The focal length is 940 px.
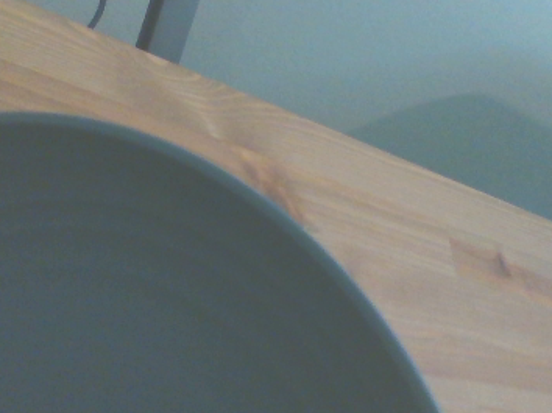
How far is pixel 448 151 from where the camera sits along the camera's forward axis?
1.216m

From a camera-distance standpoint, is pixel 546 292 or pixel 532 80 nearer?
pixel 546 292

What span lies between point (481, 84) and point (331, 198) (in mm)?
553

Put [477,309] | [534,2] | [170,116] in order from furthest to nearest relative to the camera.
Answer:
[534,2] → [477,309] → [170,116]

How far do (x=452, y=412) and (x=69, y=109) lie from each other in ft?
1.000

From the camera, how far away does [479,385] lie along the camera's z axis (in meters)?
0.631

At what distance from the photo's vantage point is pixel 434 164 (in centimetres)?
123.9

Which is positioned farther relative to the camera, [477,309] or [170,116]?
[477,309]

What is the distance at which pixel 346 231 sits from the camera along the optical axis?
604 mm

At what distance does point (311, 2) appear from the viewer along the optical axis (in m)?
0.959

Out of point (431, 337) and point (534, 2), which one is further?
point (534, 2)

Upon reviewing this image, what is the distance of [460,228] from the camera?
698 mm

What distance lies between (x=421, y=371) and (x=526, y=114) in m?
0.642

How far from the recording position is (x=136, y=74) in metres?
0.537

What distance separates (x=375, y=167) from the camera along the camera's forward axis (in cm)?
65.6

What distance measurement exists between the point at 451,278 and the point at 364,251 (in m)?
0.089

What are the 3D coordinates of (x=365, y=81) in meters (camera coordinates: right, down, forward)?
(0.102, -0.143, 1.079)

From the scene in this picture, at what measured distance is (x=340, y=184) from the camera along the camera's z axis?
2.037 ft

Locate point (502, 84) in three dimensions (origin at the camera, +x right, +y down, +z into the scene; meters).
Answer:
(0.266, -0.143, 1.106)

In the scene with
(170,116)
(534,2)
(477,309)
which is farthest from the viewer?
(534,2)

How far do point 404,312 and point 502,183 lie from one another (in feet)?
2.397

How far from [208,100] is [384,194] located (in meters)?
0.152

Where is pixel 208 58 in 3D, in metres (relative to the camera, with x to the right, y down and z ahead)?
(-0.073, -0.159, 1.020)
